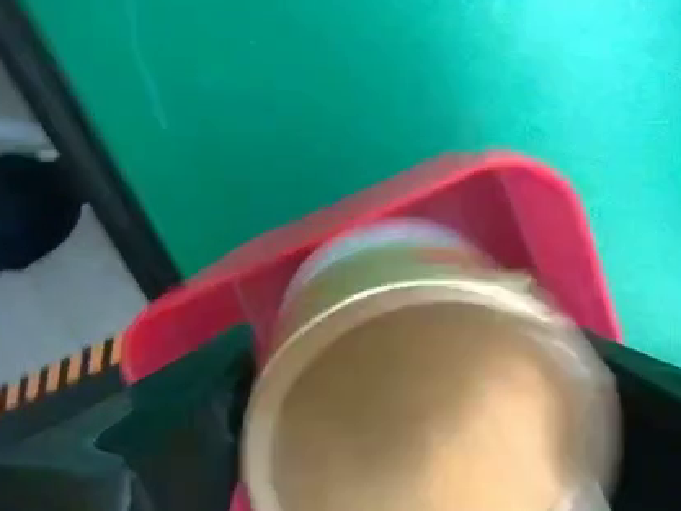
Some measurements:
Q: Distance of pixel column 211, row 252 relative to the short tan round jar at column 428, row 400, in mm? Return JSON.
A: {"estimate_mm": 151}
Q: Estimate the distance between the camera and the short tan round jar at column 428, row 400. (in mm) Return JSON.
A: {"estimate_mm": 76}
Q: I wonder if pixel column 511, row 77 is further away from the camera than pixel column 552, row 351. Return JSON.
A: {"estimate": true}
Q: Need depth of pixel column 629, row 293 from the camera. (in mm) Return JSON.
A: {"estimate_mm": 197}
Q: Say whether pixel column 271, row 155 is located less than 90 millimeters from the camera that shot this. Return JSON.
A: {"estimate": false}
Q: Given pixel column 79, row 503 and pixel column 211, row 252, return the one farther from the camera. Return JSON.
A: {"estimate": "pixel column 211, row 252"}
